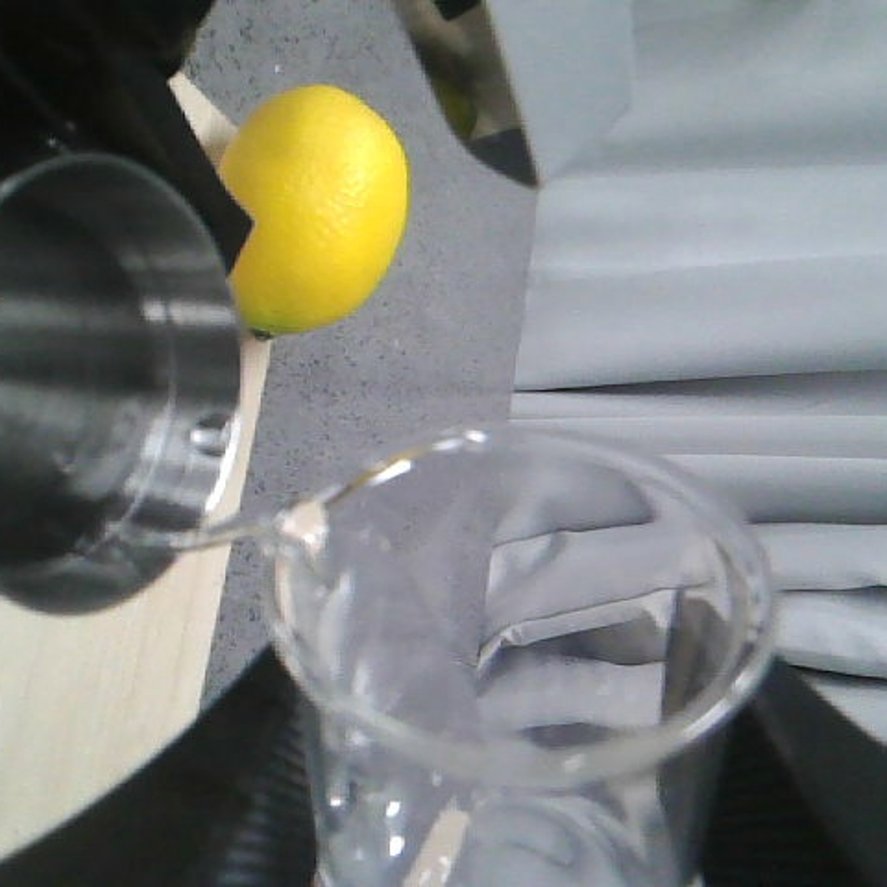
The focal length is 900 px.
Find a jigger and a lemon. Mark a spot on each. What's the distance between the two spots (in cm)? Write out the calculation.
Jigger: pixel (72, 370), depth ≈ 10.8 cm
Lemon: pixel (313, 206), depth ≈ 28.3 cm
Gap in the image plane ≈ 6.2 cm
Depth gap = 28.3 - 10.8 = 17.5 cm
Total distance = sqrt(gap in the image plane^2 + depth gap^2) = sqrt(6.2^2 + 17.5^2) = 18.6 cm
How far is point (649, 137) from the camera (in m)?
0.737
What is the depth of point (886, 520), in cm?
58.0
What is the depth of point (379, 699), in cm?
12.8
